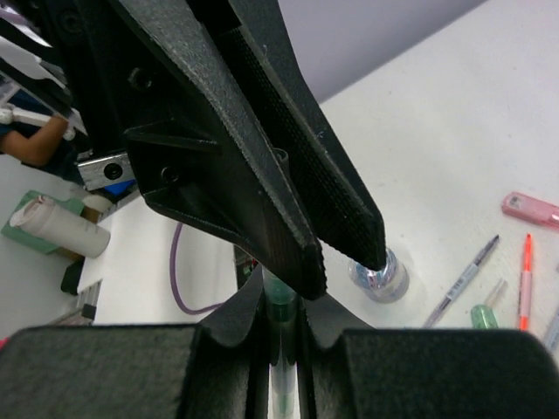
Question: For my depth test, please say which of the surface at (73,141) and the surface at (43,272) is the farther object.
Answer: surface at (43,272)

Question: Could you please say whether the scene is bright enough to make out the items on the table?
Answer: Yes, the scene is lit well enough to make out the items on the table.

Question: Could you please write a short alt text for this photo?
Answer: A black gripper reaches over a white table with pens and other small items on it.

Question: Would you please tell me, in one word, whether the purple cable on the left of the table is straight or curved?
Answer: Curved

Question: Farther one, the pink marker at (531,206) or the surface at (35,134)?
Answer: surface at (35,134)

